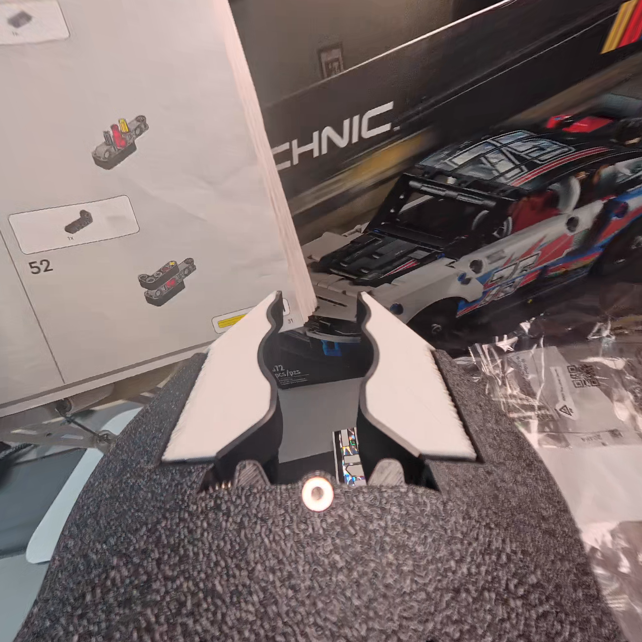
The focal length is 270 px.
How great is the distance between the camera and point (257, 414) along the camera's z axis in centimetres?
7.1

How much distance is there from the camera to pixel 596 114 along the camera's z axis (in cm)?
14.9

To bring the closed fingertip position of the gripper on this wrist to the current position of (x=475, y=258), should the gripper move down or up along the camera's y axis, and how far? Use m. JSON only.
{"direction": "up", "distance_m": 0.033}

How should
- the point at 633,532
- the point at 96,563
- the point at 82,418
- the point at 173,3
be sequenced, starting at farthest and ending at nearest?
the point at 82,418, the point at 633,532, the point at 173,3, the point at 96,563

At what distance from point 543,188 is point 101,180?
0.846ft

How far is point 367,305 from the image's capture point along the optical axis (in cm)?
12.0

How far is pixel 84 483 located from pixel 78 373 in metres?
0.267

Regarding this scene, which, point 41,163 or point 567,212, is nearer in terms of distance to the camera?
point 41,163

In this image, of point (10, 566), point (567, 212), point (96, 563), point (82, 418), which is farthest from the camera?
point (82, 418)

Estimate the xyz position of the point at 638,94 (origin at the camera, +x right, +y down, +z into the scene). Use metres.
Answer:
(0.168, -0.120, 0.143)

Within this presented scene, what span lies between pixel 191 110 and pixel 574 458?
29.7 cm

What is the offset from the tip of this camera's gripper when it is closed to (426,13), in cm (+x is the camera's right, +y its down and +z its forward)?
(6.0, -16.0, 0.0)

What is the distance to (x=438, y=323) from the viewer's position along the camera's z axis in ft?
0.830

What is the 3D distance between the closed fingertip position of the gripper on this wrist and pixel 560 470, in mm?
187

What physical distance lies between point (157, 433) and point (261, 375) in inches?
1.17

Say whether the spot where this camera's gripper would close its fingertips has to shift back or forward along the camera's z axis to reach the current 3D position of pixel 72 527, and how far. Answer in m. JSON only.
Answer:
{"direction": "back", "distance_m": 0.102}

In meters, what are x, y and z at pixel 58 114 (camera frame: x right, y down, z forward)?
(-0.127, -0.100, 0.130)

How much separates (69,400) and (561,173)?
334 millimetres

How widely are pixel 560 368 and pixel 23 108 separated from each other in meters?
0.360

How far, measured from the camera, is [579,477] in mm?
166

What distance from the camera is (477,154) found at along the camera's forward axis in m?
0.165

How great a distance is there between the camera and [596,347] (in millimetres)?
199

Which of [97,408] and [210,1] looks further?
[97,408]

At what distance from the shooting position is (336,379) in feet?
1.047

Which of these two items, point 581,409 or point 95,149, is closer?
point 95,149

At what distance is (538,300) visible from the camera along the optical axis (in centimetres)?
23.0

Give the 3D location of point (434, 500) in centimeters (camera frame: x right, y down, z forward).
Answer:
(2.1, 3.4, 5.1)
